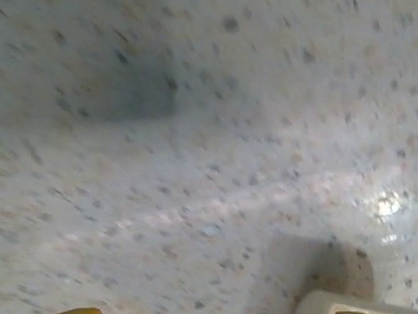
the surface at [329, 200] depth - 15.3 centimeters
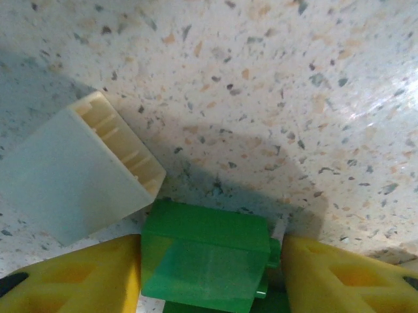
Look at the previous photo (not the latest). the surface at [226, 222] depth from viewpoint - 15.2 centimeters
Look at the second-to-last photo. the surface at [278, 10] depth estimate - 13.2 centimeters
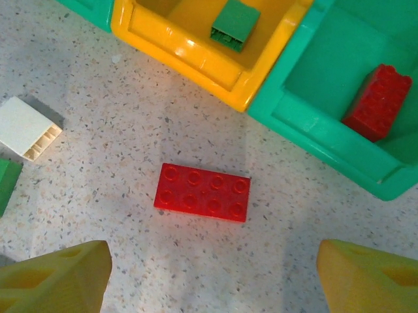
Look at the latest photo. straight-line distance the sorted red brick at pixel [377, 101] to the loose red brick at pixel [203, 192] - 16.0 centimeters
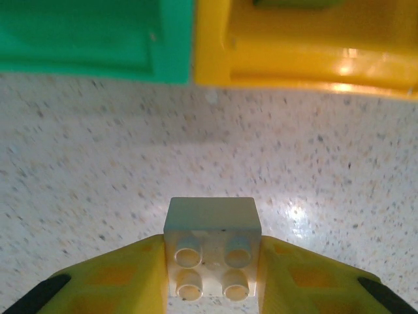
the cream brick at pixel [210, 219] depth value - 9.1 centimeters
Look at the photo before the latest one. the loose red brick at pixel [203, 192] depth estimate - 17.4 centimeters
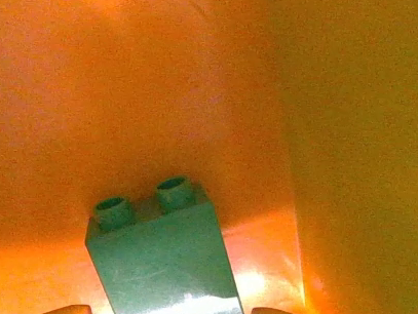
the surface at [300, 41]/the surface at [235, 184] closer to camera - The surface at [300, 41]
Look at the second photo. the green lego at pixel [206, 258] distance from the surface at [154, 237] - 1.7 centimeters
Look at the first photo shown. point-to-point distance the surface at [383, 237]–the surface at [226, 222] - 5.4 centimeters
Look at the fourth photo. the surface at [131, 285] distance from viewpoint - 5.9 centimeters
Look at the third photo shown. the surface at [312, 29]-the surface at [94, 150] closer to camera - The surface at [312, 29]
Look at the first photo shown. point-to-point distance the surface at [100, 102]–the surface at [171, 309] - 7.3 centimeters
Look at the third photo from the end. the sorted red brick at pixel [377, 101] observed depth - 20.4 centimeters
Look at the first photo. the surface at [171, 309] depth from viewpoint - 16.1 centimeters
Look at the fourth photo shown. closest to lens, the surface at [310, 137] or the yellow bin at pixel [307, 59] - The yellow bin at pixel [307, 59]
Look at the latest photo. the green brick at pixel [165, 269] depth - 9.2 centimeters
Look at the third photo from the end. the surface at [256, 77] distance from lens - 17.1 centimeters
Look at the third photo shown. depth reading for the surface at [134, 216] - 18.6 centimeters
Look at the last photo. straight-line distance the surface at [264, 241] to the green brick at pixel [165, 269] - 3.5 centimeters
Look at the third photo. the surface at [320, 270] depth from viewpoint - 9.2 centimeters
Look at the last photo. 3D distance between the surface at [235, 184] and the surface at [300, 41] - 4.0 centimeters
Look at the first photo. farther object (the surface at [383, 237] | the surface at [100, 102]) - The surface at [383, 237]
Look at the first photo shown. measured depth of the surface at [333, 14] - 13.4 centimeters
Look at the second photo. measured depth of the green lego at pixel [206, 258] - 7.6 centimeters
